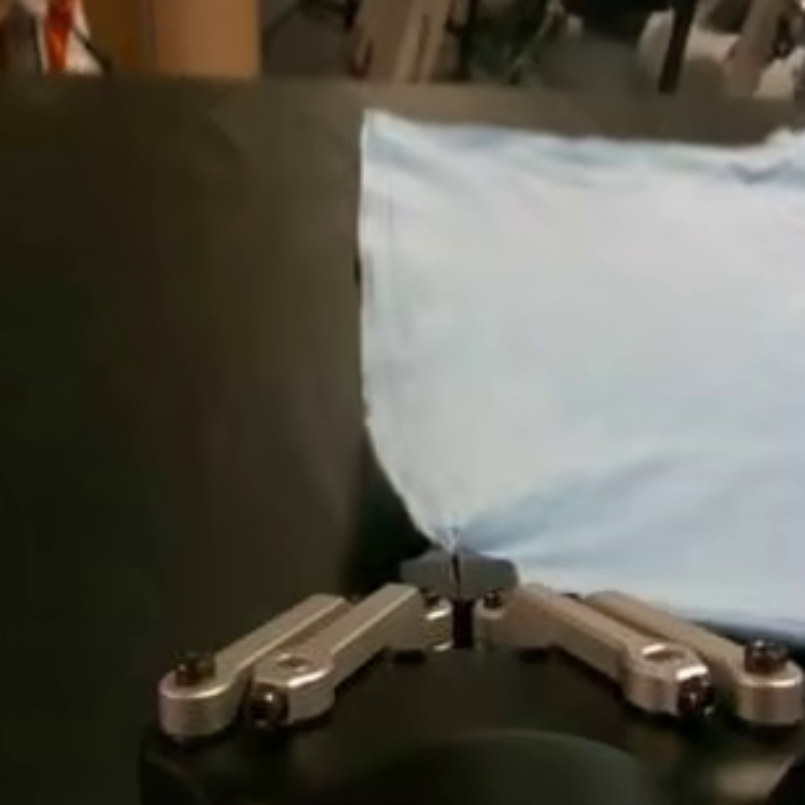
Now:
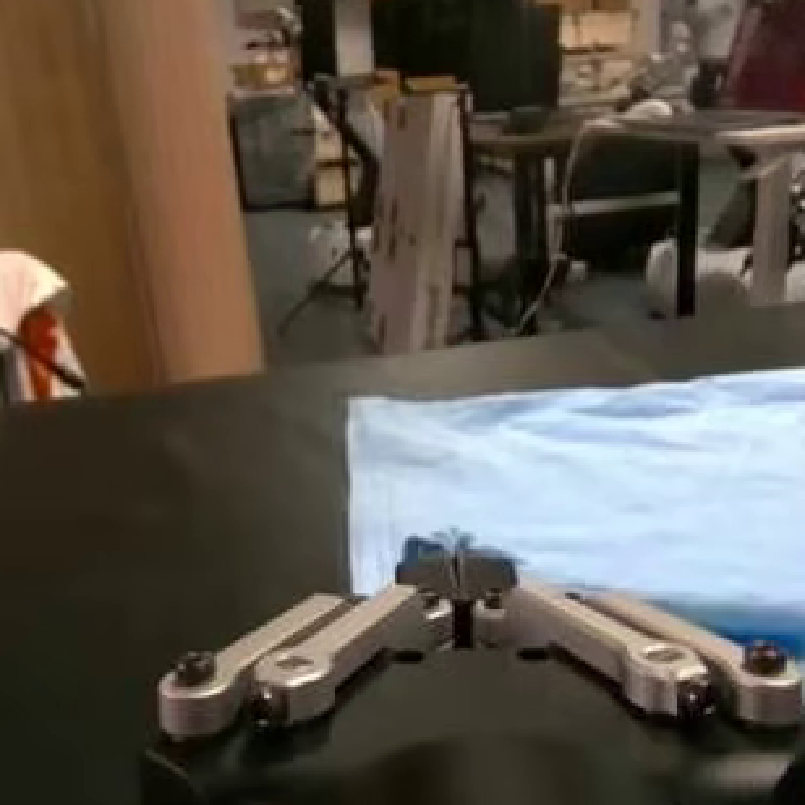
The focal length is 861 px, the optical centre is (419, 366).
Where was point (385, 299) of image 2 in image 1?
[376, 23]
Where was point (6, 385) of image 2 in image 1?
[37, 52]
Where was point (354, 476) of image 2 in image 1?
[364, 172]
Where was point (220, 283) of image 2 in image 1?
out of view
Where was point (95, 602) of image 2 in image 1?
[185, 220]
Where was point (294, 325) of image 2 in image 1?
[277, 35]
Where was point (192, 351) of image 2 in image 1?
[186, 46]
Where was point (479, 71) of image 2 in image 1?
out of view
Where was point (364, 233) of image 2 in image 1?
out of view
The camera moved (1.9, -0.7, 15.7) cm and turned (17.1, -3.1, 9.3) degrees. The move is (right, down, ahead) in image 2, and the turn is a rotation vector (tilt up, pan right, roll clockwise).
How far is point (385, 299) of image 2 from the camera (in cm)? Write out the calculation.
In image 1: (376, 23)
Lens distortion: small
With the camera's turn undone = (376, 23) rotated by (-17.1, 3.1, -9.3) degrees = (393, 303)
Parallax in x = 393 - 385 = 8 px, too small to triangulate
Depth by eye ≈ 292.1 cm
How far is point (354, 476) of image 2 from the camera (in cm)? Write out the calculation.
In image 1: (364, 172)
Lens distortion: small
With the camera's turn undone = (364, 172) rotated by (-17.1, 3.1, -9.3) degrees = (402, 439)
Parallax in x = 402 - 354 = 48 px
Pixels from centre = 402 - 419 = -17 px
Depth = (focal length * move right - pixels from centre * move ahead) / parallax = (861 * 1.9 - (-17) * 15.7) / 48 = (1635.9 - (-266.9)) / 48 = 1902.8 / 48 = 39.6 cm
